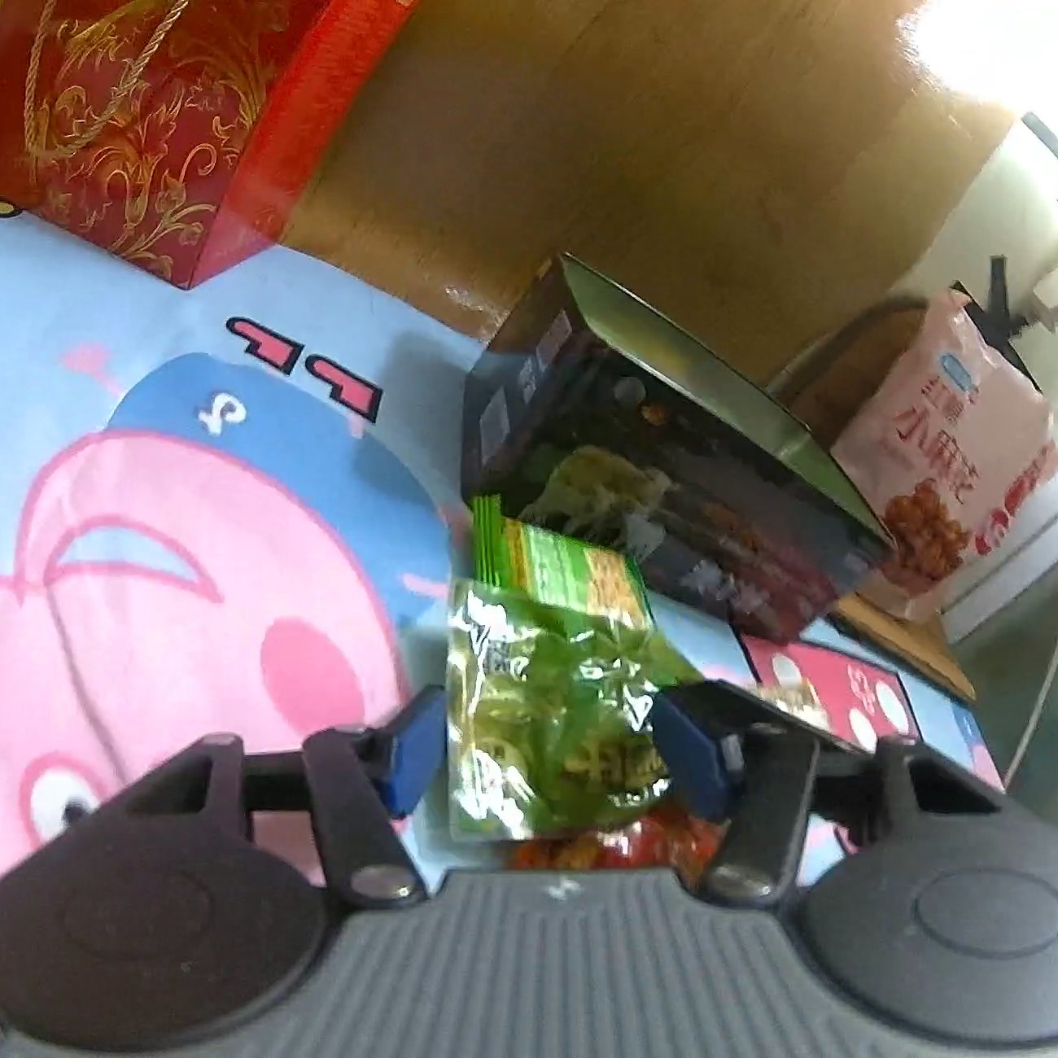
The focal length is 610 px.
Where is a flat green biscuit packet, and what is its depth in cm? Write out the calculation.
Pixel: (572, 570)
Edges: (473, 532), (650, 614)
Span in the image = √((650 - 473)² + (614 - 532)²) = 195 px
True span ≈ 7.0 cm
Depth = focal length · true span / span in the image = 610 · 7.0 / 195 = 21.9 cm
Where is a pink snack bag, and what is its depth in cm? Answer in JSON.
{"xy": [955, 456], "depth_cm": 39.3}
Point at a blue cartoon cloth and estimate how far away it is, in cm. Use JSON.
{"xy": [141, 505], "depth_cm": 14.1}
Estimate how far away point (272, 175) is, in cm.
21.7
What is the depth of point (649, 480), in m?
0.230
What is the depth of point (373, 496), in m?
0.204
